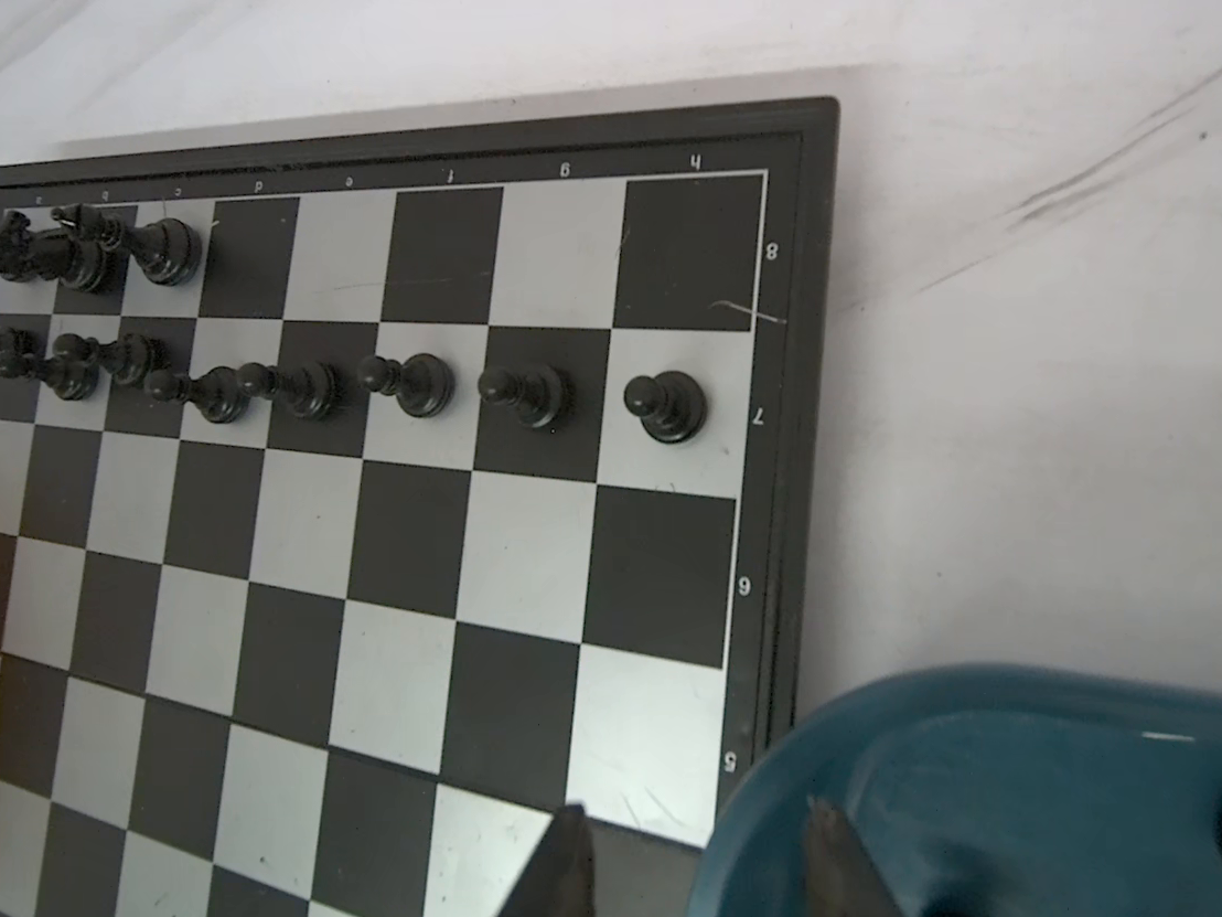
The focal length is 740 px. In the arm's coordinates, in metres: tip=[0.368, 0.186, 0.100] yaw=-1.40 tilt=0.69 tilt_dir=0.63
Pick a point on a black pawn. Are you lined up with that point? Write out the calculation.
Black pawn: at (420, 383)
Where the gripper would land if lowered straight down: (731, 791)
Error right in the picture ~ -0.091 m
Error up in the picture ~ 0.073 m
Picture right, in the arm's axes = (cos(yaw), sin(yaw)) = (cos(-1.40), sin(-1.40)) = (0.170, -0.985)
Picture up, in the arm's axes = (-sin(yaw), cos(yaw)) = (0.985, 0.170)
Move = error right * picture right + error up * picture up = -0.091 * (0.170, -0.985) + 0.073 * (0.985, 0.170) = (0.056, 0.102) m
New position = tip + move = (0.368, 0.186) + (0.056, 0.102) = (0.424, 0.288) m
Distance to move = sqrt(0.056**2 + 0.102**2) = 0.116 m
Lined up (within 0.02 m)? 0.116 >= 0.02, so no
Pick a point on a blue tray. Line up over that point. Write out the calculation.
Blue tray: at (1030, 792)
Where the gripper would land if lowered straight down: (731, 791)
Error right in the picture ~ 0.047 m
Error up in the picture ~ -0.013 m
Picture right, in the arm's axes = (cos(yaw), sin(yaw)) = (cos(-1.40), sin(-1.40)) = (0.170, -0.985)
Picture up, in the arm's axes = (-sin(yaw), cos(yaw)) = (0.985, 0.170)
Move = error right * picture right + error up * picture up = 0.047 * (0.170, -0.985) + (-0.013) * (0.985, 0.170) = (-0.005, -0.049) m
New position = tip + move = (0.368, 0.186) + (-0.005, -0.049) = (0.363, 0.137) m
Distance to move = sqrt((-0.005)**2 + (-0.049)**2) = 0.049 m
Lined up before the move (within 0.02 m)? 0.049 >= 0.02, so no
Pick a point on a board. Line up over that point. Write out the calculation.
Board: at (288, 649)
Where the gripper would land if lowered straight down: (731, 791)
Error right in the picture ~ -0.141 m
Error up in the picture ~ 0.007 m
Picture right, in the arm's axes = (cos(yaw), sin(yaw)) = (cos(-1.40), sin(-1.40)) = (0.170, -0.985)
Picture up, in the arm's axes = (-sin(yaw), cos(yaw)) = (0.985, 0.170)
Move = error right * picture right + error up * picture up = -0.141 * (0.170, -0.985) + 0.007 * (0.985, 0.170) = (-0.017, 0.140) m
New position = tip + move = (0.368, 0.186) + (-0.017, 0.140) = (0.351, 0.326) m
Distance to move = sqrt((-0.017)**2 + 0.140**2) = 0.141 m
Lined up before the move (within 0.02 m)? 0.141 >= 0.02, so no
